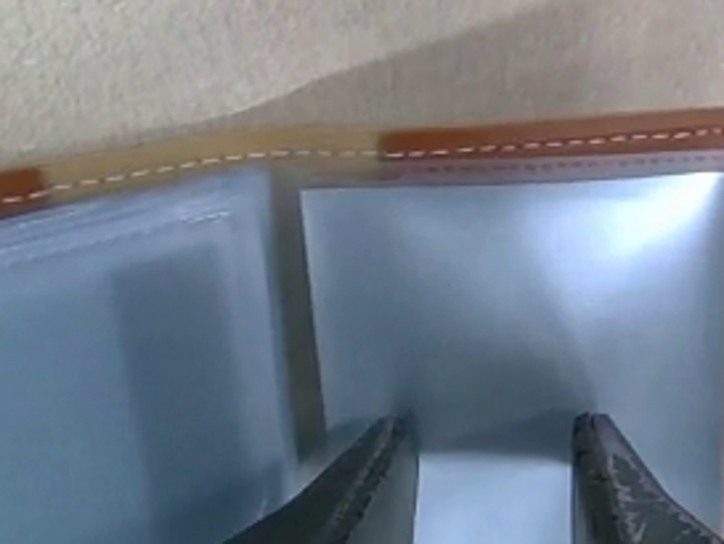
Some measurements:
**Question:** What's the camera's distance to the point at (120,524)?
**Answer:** Around 139 mm

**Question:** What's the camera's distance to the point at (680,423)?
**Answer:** Around 145 mm

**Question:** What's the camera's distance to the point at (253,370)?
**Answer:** Around 145 mm

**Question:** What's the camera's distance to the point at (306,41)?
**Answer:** Around 140 mm

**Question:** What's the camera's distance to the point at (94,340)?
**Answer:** Around 132 mm

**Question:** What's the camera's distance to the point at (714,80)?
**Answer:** Around 176 mm

